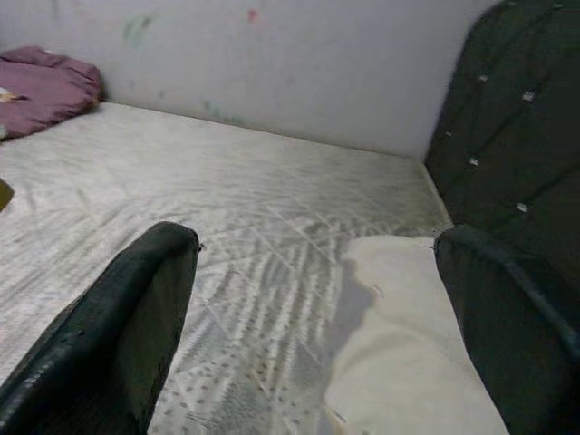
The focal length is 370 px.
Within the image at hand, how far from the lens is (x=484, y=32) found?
101.6cm

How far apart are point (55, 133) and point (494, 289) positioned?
4.366 feet

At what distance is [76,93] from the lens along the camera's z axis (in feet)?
4.306

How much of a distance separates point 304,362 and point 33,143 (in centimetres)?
100.6

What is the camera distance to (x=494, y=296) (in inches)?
3.03

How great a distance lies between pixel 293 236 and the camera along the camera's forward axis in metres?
0.822

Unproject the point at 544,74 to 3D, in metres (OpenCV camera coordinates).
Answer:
(0.478, -0.259, 0.691)

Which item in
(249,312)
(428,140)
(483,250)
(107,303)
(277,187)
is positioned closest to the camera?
(107,303)

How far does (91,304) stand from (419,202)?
1069 millimetres

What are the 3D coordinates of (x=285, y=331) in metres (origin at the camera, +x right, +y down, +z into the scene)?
(-0.007, 0.191, 0.594)

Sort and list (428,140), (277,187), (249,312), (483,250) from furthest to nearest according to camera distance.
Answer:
(428,140) → (277,187) → (249,312) → (483,250)

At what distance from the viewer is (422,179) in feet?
3.938

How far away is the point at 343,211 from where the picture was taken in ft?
3.128

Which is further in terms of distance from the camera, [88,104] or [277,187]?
[88,104]

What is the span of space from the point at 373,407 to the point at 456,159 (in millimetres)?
844

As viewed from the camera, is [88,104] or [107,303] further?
[88,104]

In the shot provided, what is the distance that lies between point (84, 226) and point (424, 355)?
68.6 cm

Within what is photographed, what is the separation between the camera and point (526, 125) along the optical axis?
71.2 cm

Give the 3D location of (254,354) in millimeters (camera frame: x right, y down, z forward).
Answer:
(-52, 211, 547)

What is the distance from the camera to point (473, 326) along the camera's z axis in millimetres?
86

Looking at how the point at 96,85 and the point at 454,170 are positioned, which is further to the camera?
the point at 96,85

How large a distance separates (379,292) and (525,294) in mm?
457

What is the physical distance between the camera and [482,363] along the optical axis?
0.082 meters
